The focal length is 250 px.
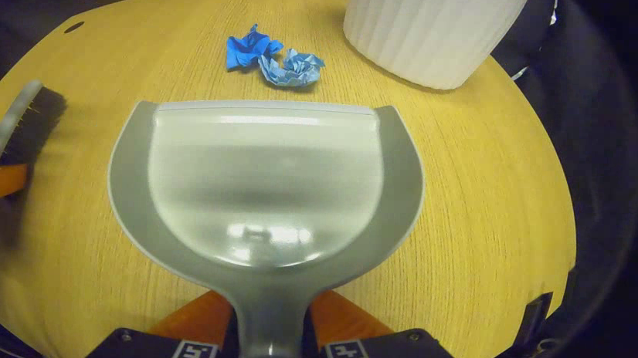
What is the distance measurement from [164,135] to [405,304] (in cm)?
22.6

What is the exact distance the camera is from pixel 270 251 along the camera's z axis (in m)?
0.144

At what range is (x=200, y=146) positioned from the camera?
6.28 inches

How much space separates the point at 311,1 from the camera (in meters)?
0.315

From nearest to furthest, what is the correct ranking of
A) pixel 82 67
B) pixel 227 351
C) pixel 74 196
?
pixel 227 351
pixel 74 196
pixel 82 67

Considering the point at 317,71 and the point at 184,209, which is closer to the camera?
the point at 184,209

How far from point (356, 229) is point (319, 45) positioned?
0.759 ft

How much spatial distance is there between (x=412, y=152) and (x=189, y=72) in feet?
0.696

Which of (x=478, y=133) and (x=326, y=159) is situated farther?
(x=478, y=133)

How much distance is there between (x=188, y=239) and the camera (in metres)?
0.135

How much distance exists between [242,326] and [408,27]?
284 millimetres

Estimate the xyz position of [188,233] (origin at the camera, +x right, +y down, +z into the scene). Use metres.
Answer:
(-0.081, 0.040, 0.136)

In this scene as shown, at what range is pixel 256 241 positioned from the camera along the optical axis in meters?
0.145

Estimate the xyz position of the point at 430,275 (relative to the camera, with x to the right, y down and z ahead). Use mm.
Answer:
(88, 81, 161)

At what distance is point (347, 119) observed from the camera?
0.610 feet

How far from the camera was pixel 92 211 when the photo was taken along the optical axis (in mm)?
122

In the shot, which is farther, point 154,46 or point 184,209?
point 154,46

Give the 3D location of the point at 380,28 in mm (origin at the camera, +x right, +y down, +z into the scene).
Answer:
(71, -168, 202)

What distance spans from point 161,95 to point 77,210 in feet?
0.447

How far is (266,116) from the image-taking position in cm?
17.3

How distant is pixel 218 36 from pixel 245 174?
0.209m

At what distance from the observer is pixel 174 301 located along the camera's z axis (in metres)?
0.118

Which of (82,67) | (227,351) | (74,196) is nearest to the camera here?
(227,351)
